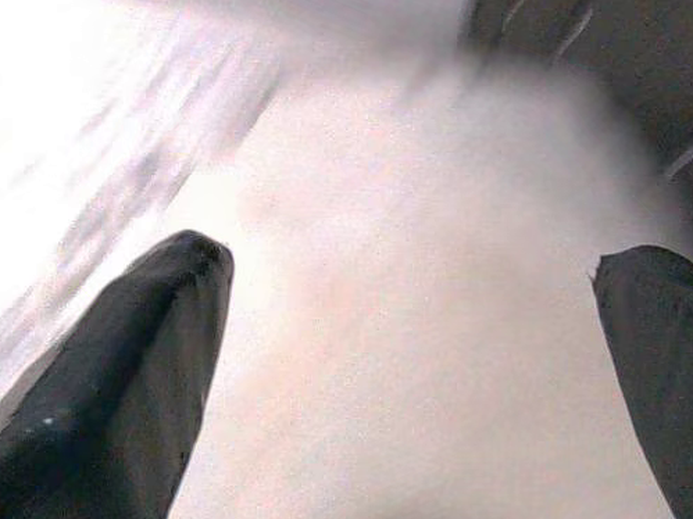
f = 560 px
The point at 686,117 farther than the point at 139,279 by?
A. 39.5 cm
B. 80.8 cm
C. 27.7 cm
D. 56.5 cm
C
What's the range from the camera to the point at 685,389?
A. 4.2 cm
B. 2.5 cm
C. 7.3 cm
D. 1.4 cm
C
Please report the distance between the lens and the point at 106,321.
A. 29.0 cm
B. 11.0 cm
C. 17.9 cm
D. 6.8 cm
D
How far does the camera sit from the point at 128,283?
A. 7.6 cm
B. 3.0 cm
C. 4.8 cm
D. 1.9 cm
A
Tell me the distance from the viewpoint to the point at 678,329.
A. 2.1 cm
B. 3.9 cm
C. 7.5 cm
C
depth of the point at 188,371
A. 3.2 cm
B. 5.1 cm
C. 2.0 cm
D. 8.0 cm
D
